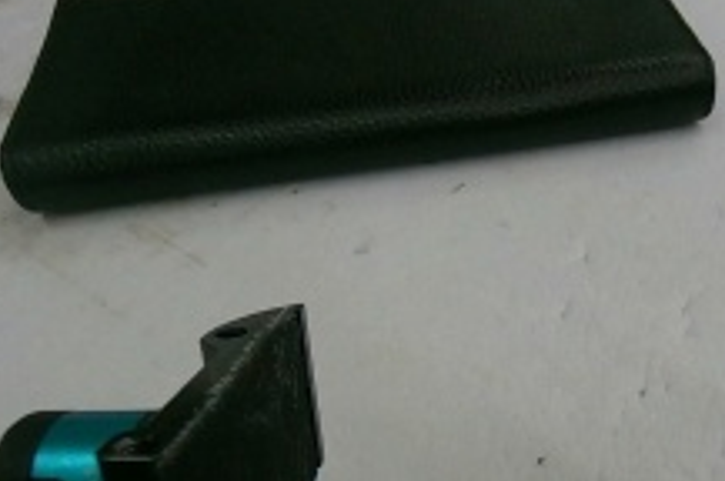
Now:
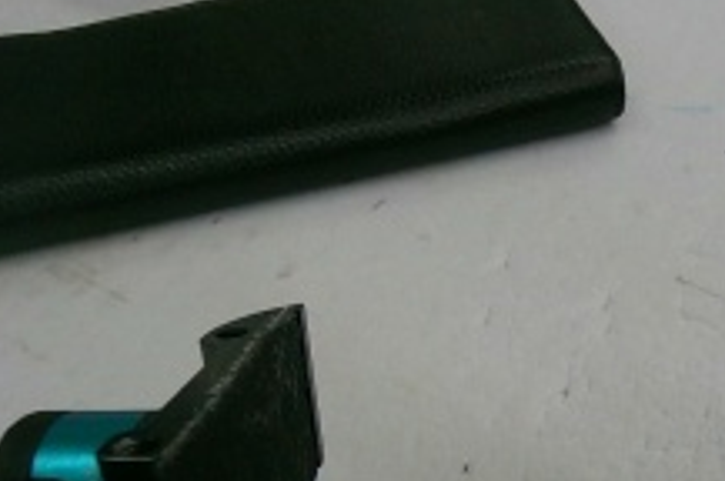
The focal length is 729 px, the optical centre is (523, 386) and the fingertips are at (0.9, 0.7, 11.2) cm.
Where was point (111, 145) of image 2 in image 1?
[200, 108]
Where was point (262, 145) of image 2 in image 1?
[349, 119]
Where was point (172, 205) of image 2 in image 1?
[254, 173]
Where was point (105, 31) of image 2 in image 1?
out of view
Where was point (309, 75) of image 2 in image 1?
[398, 52]
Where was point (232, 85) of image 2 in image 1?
[321, 57]
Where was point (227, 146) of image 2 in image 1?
[314, 118]
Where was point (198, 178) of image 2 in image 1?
[283, 148]
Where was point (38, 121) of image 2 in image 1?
[128, 80]
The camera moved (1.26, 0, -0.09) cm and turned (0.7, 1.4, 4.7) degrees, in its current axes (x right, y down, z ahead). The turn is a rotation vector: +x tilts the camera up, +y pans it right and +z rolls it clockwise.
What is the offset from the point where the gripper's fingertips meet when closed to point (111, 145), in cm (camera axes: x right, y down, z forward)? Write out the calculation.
Match in image 1: (200, 108)
Lens distortion: small
Without the rotation = (200, 108) rotated by (-0.7, -1.4, -4.7) degrees = (158, 143)
Shift in x = 158 - 111 = 47 px
Pixels from centre = 158 - 523 = -365 px
Depth = (focal length × move right - pixels from centre × move ahead) / shift = (729 × 1.26 - (-365) × (-0.09)) / 47 = (918.54 - 32.85) / 47 = 885.69 / 47 = 18.8 cm
Right of the camera = (x - centre x) × depth / focal length = (111 - 523) × 18.8 / 729 = -10.6 cm
Down from the camera = (y - centre y) × depth / focal length = (145 - 386) × 18.8 / 729 = -6.2 cm
Offset = (right, down, depth) - fingertips = (-10.6, -6.2, 18.8) - (0.9, 0.7, 11.2) = (-11.5, -6.9, 7.6) cm
If I closed now, would that point be between the fingertips? no
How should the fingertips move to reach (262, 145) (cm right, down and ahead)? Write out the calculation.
Match in image 1: (349, 119)
Lens distortion: small
Without the rotation = (349, 119) rotated by (-0.7, -1.4, -4.7) degrees = (310, 143)
Shift in x = 310 - 262 = 48 px
Pixels from centre = 310 - 523 = -213 px
Depth = (focal length × move right - pixels from centre × move ahead) / shift = (729 × 1.26 - (-213) × (-0.09)) / 48 = (918.54 - 19.17) / 48 = 899.37 / 48 = 18.7 cm
Right of the camera = (x - centre x) × depth / focal length = (262 - 523) × 18.7 / 729 = -6.7 cm
Down from the camera = (y - centre y) × depth / focal length = (145 - 386) × 18.7 / 729 = -6.2 cm
Offset = (right, down, depth) - fingertips = (-6.7, -6.2, 18.7) - (0.9, 0.7, 11.2) = (-7.6, -6.9, 7.5) cm
If I closed now, would that point be between the fingertips? no
